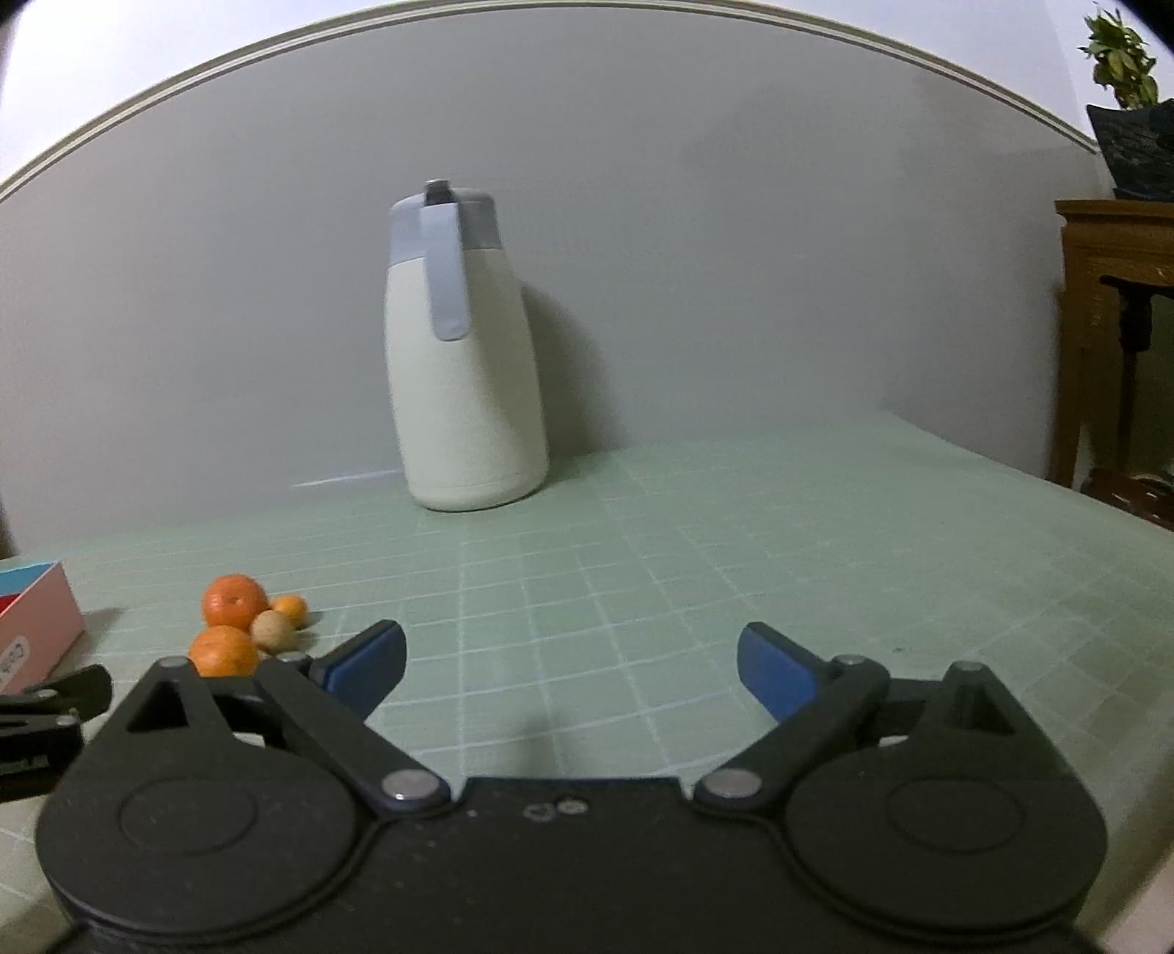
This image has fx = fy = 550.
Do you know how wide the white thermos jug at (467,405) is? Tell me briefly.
Probably around 12.4 centimetres.
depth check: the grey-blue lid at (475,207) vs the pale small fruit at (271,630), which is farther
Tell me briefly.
The grey-blue lid is further away.
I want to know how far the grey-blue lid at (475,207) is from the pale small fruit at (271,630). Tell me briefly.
Estimated: 35.4 centimetres.
